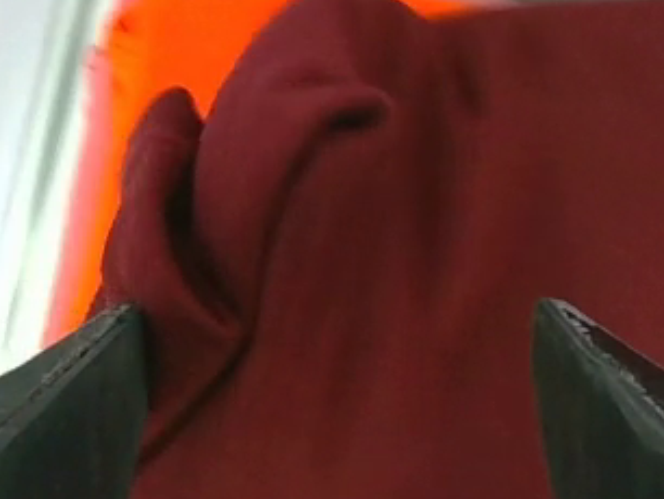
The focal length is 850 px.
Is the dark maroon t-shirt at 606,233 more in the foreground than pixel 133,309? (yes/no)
no
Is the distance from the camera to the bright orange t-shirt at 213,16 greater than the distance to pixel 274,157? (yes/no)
yes
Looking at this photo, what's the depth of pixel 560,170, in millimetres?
It's roughly 193 mm from the lens.
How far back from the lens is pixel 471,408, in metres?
Approximately 0.195 m.
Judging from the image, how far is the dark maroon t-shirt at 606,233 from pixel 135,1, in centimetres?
~15.1 cm
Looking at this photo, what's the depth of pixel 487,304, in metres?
0.195 m or so.
